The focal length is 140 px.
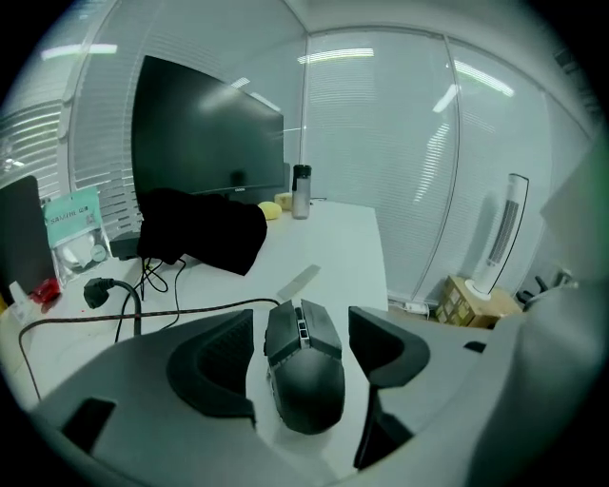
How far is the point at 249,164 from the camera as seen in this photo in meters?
0.464

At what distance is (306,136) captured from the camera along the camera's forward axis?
3.249 ft

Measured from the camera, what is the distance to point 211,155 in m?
0.323

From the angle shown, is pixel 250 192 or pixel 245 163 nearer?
pixel 245 163

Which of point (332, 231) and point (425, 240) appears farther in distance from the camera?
point (425, 240)

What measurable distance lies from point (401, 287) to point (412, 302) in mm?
199

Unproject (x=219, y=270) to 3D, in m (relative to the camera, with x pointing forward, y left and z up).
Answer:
(0.223, 0.144, -0.051)

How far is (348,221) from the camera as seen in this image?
0.562 meters

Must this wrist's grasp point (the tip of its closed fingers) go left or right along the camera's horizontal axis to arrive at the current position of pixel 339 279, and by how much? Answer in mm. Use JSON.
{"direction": "right", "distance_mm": 50}

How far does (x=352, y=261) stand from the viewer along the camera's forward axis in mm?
278

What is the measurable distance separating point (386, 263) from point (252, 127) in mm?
1233

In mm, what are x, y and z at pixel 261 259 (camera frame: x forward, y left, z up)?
(268, 81, -35)

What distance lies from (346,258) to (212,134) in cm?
47.4

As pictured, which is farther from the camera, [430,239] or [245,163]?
[430,239]

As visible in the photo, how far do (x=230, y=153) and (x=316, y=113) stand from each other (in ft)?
3.098

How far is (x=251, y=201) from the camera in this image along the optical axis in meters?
0.549

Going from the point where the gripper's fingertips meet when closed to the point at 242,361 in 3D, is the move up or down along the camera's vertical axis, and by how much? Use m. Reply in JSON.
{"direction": "down", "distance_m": 0.028}

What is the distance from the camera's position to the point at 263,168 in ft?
1.755

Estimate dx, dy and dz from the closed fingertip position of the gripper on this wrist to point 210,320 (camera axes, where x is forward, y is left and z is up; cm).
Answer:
(-3.9, 6.4, 0.6)

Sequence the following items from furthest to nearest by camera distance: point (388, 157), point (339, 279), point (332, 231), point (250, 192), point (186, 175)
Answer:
point (388, 157), point (250, 192), point (332, 231), point (186, 175), point (339, 279)

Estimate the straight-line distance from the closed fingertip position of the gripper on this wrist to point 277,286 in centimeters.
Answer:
10.2

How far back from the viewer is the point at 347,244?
0.350 metres

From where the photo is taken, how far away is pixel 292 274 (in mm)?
230

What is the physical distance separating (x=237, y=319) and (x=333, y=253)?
248 millimetres

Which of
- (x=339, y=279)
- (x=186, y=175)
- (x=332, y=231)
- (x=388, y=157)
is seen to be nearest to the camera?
(x=339, y=279)

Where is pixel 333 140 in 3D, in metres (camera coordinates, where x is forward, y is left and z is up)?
(0.929, -0.225, 0.751)

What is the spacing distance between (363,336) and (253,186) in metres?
0.554
